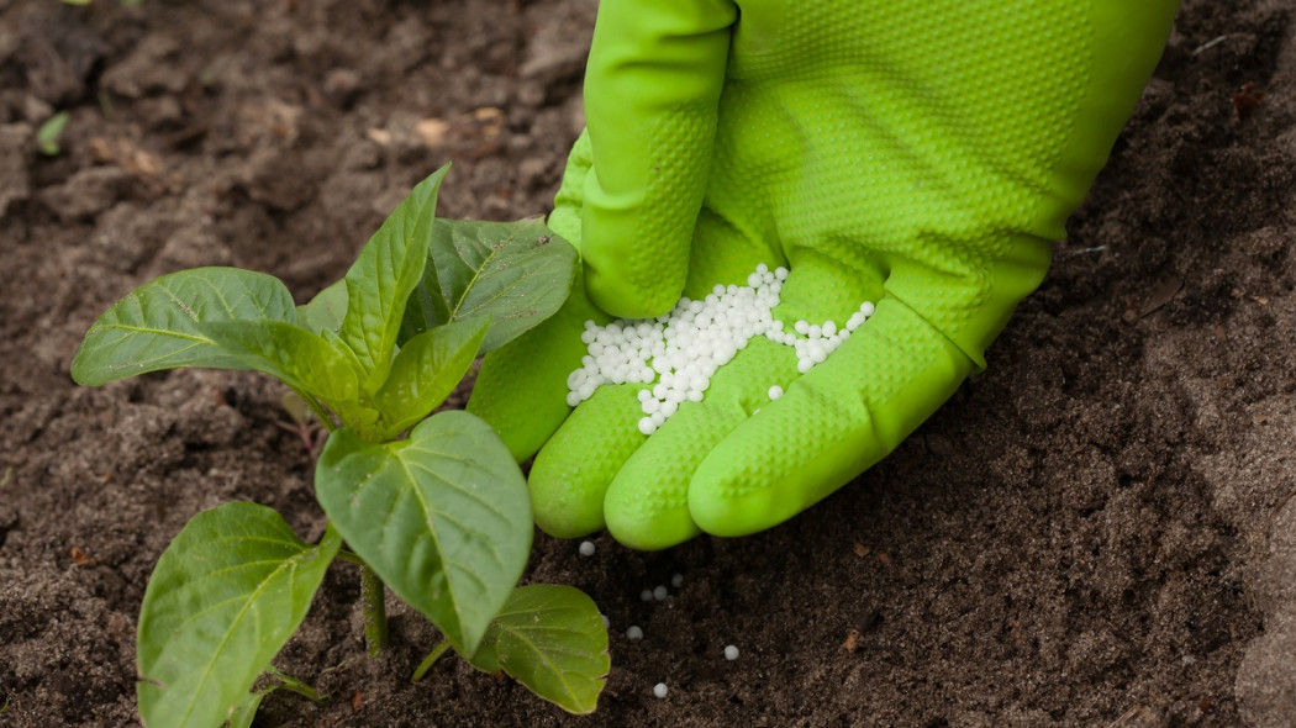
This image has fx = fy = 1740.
Measured from the camera, the pile of fertilizer pellets at (x=699, y=346) is 494 millimetres away.
Looking at the plant stem at (x=373, y=610) and the green leaf at (x=435, y=517), the one further back is the plant stem.
In camera coordinates, point (x=754, y=182) has a depth of 506 millimetres.
Looking through the camera, the green plant at (x=364, y=464) is about 421 millimetres away.
